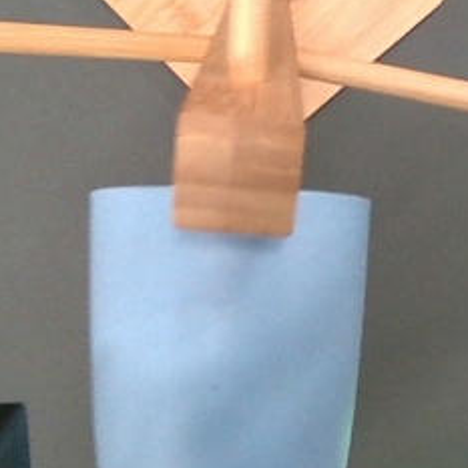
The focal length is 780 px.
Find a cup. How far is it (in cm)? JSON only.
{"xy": [221, 334], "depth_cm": 17.4}
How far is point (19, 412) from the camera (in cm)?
15.0
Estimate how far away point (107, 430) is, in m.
0.193
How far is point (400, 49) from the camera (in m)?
0.482
